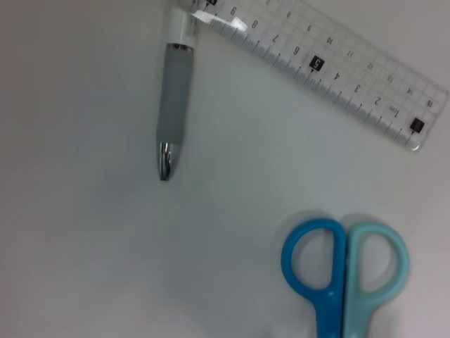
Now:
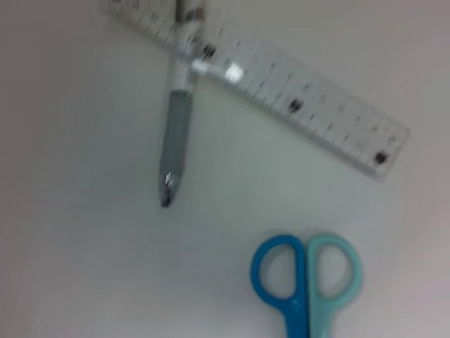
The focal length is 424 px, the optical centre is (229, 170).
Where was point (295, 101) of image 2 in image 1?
[316, 58]
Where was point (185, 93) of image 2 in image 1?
[184, 47]
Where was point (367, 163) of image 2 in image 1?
[401, 131]
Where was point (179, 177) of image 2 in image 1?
[180, 146]
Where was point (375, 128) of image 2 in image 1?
[411, 90]
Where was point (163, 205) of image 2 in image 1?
[161, 179]
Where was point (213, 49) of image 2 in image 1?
out of view
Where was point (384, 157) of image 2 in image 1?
[421, 125]
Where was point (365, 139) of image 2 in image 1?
[399, 104]
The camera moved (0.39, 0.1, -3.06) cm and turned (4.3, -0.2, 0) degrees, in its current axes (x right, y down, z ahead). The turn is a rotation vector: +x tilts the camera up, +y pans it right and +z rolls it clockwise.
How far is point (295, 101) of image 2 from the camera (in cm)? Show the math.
Same point in image 1: (316, 58)
Lens distortion: small
With the camera's turn undone = (316, 58) rotated by (-4.3, 0.2, 0) degrees = (316, 91)
Shift in x = 316 - 295 = 21 px
Pixels from centre = 316 - 229 = 87 px
Depth = (focal length * move right - pixels from centre * move ahead) / shift = (424 * 0.39 - 87 * (-3.06)) / 21 = (165.36 - (-266.22)) / 21 = 431.58 / 21 = 20.6 cm
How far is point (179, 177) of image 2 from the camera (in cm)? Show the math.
Same point in image 1: (180, 146)
Lens distortion: small
With the camera's turn undone = (180, 146) rotated by (-4.3, 0.2, 0) degrees = (182, 178)
Shift in x = 182 - 179 = 3 px, too small to triangulate
Estimated depth ~ 20.9 cm
